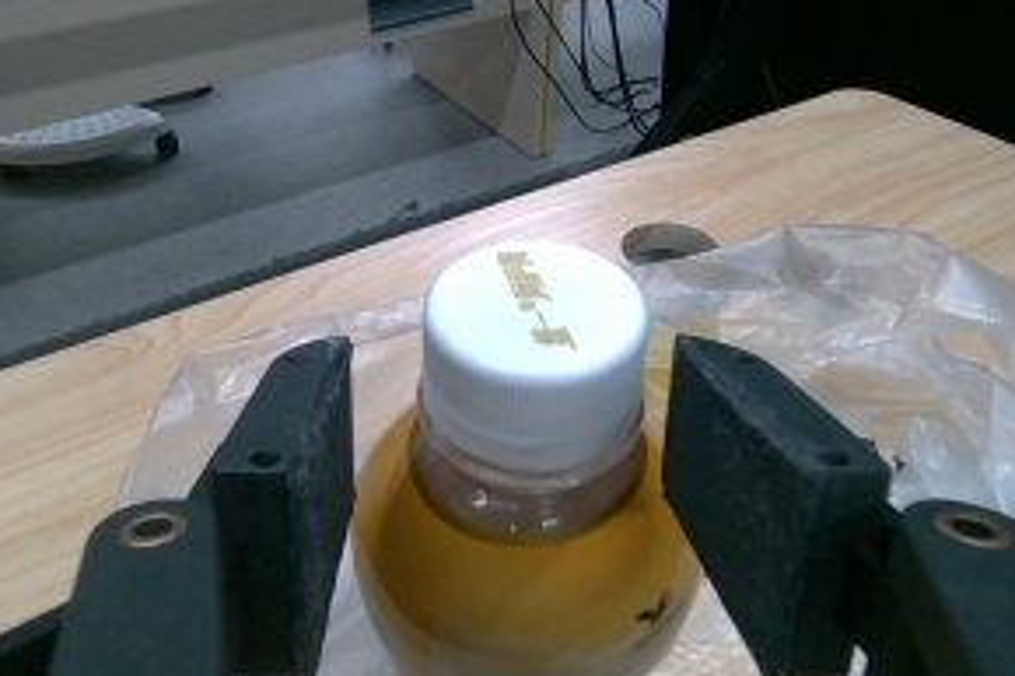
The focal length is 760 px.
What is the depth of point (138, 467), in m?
0.169
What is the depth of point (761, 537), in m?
0.076
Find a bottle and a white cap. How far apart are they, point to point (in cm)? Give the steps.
Bottle: pixel (526, 562), depth ~ 8.9 cm
White cap: pixel (537, 309), depth ~ 8.2 cm
Gap in the image plane ~ 2.9 cm
Depth gap = 8.9 - 8.2 = 0.7 cm
Straight-line distance = sqrt(gap in the image plane**2 + depth gap**2) = sqrt(2.9**2 + 0.7**2) = 3.0 cm
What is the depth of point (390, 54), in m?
2.127
